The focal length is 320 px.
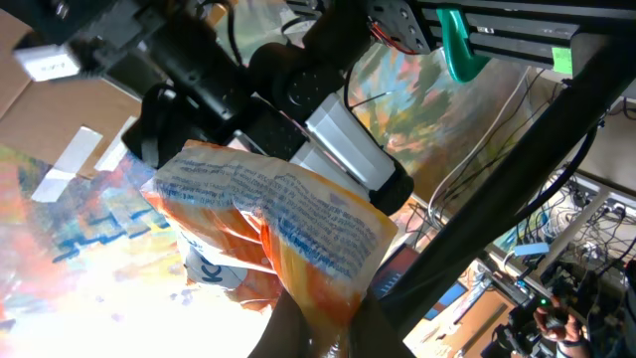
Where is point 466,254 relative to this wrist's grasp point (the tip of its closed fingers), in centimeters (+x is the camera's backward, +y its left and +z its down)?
(-8.3, -8.4, 0.8)

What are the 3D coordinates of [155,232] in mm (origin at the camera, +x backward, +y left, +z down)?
(-954, 474, 162)

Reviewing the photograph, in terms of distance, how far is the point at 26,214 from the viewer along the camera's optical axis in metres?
0.777

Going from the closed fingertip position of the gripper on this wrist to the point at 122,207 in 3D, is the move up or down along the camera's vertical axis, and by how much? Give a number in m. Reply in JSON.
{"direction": "down", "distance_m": 0.047}

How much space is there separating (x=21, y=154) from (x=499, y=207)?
0.926 metres

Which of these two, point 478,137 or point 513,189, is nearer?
point 513,189

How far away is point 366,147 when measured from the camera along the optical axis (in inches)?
16.70

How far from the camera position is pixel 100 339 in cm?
101.2

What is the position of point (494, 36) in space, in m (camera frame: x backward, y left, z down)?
(-0.238, -0.134, -0.105)

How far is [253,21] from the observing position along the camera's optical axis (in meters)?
0.837

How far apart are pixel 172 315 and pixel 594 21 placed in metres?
1.255

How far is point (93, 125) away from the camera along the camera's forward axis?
74.1 cm

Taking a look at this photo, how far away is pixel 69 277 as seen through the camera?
0.894 m

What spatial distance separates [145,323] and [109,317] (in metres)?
0.112

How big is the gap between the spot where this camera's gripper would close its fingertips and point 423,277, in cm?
10.9

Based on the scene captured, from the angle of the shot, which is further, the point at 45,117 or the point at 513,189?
the point at 45,117

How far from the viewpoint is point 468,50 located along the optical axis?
26.9cm

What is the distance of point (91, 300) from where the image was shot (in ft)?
3.115

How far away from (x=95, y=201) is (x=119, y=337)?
1.653ft

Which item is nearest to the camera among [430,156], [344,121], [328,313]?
[328,313]

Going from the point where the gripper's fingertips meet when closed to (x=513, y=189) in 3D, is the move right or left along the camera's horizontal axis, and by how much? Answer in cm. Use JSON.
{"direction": "right", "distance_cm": 11.0}

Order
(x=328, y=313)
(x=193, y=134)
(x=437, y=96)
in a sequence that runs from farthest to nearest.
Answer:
(x=437, y=96)
(x=193, y=134)
(x=328, y=313)

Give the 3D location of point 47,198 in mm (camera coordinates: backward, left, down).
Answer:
(-782, 656, 51)

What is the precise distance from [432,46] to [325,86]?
0.363 ft

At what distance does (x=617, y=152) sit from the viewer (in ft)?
5.380

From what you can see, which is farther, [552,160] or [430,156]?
[430,156]

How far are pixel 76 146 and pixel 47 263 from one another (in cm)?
35.3
